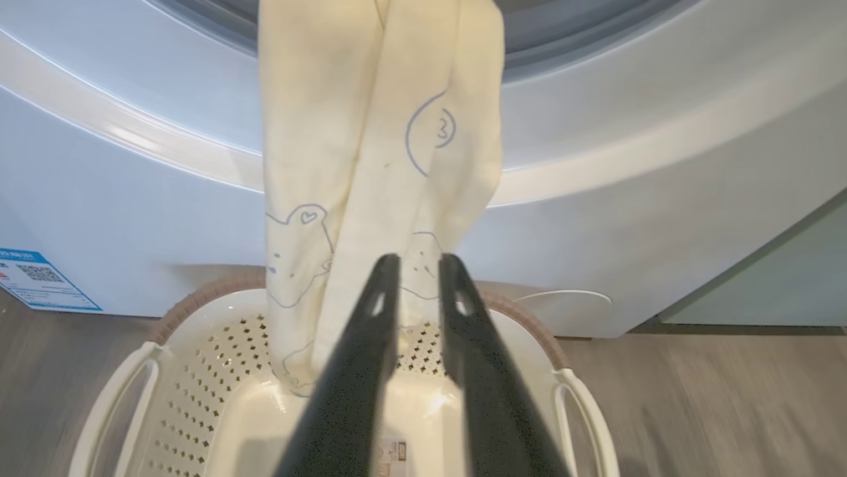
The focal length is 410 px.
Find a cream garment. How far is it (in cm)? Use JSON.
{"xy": [380, 24], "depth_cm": 16.2}
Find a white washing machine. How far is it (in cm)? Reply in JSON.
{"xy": [733, 39], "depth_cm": 17.5}
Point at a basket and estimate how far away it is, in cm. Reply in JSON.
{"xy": [216, 413], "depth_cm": 35.4}
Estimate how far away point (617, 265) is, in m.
0.305
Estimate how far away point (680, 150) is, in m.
0.210
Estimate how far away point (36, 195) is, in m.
0.232
